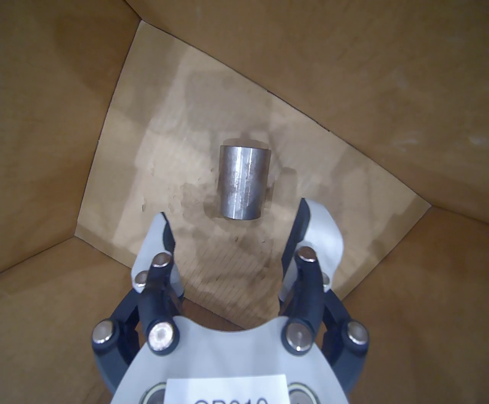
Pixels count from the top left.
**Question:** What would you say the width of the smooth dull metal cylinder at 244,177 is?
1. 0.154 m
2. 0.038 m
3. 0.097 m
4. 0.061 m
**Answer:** 2

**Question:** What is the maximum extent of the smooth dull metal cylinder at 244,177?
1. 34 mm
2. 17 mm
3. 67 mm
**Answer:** 3

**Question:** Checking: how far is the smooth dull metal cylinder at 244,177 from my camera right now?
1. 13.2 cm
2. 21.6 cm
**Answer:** 1

